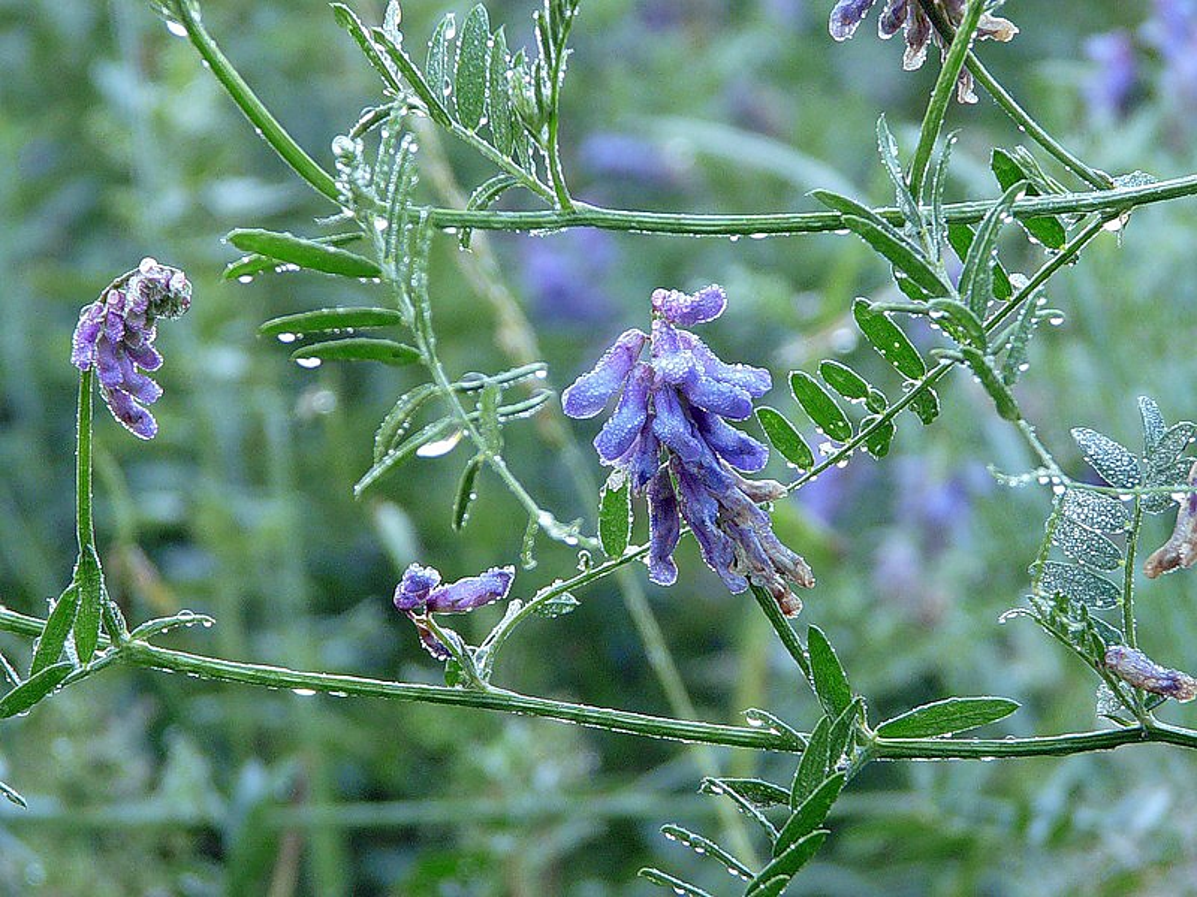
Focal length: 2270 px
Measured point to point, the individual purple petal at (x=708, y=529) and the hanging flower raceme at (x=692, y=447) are 0.8 cm apart.
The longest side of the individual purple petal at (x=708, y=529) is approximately 1.3 cm.
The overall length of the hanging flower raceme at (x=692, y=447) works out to 3.2 cm.
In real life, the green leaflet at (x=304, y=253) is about 1.4 cm long.
